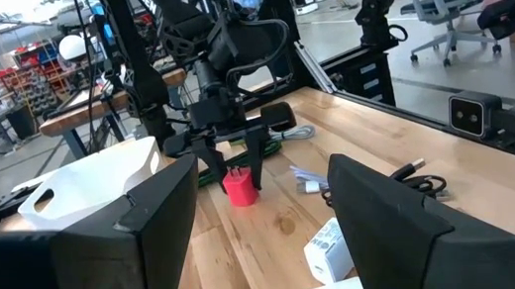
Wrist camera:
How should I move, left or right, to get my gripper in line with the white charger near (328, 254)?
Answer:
right
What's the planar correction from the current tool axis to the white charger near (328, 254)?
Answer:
0.062 metres right, then 0.144 metres down
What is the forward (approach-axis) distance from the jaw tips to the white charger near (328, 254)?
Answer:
0.114 metres
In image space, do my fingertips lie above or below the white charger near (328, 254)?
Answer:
above
